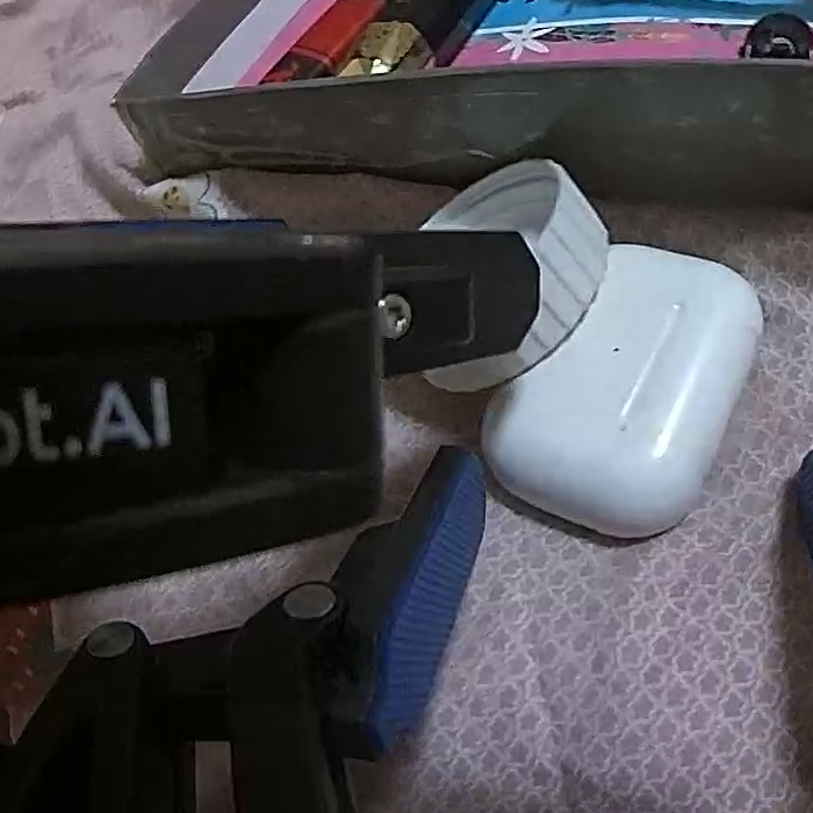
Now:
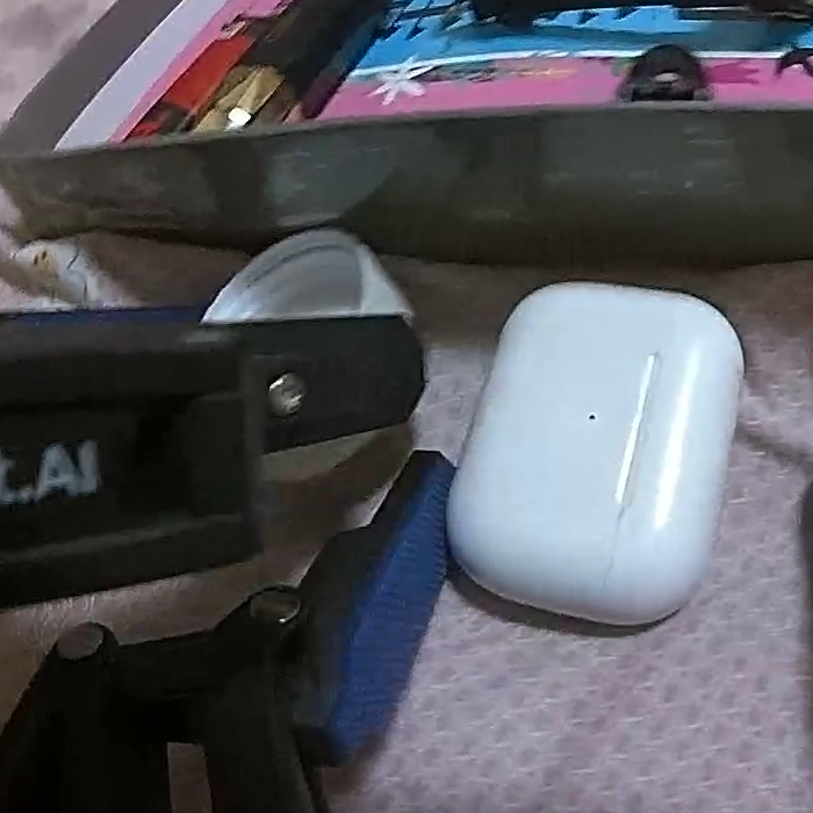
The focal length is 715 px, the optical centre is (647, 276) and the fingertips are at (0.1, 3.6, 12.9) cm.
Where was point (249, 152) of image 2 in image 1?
[390, 96]
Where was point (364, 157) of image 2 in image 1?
[501, 102]
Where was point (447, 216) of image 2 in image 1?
[582, 154]
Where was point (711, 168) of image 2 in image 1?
out of view
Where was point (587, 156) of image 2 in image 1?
[711, 104]
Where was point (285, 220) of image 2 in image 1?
[427, 157]
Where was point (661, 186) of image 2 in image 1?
[777, 133]
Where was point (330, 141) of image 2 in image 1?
[466, 87]
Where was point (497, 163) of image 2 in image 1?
[627, 109]
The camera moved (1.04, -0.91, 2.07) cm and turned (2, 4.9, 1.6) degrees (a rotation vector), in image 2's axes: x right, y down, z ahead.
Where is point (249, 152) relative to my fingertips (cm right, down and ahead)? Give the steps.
Match in image 1: (390, 96)
Lens distortion: too large to triangulate
Estimated depth ≈ 11.8 cm
Right of the camera ≈ -7.5 cm
Down from the camera ≈ -2.3 cm
From the fingertips = (right, down, depth) - fingertips = (-7.5, -2.3, 11.8) - (0.1, 3.6, 12.9) = (-7.6, -5.9, -1.1) cm
Between the fingers? no
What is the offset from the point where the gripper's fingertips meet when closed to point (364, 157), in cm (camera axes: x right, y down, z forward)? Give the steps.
Match in image 1: (501, 102)
Lens distortion: too large to triangulate
Estimated depth ≈ 11.7 cm
Right of the camera ≈ -5.0 cm
Down from the camera ≈ -2.1 cm
From the fingertips = (right, down, depth) - fingertips = (-5.0, -2.1, 11.7) - (0.1, 3.6, 12.9) = (-5.1, -5.7, -1.2) cm
Between the fingers? no
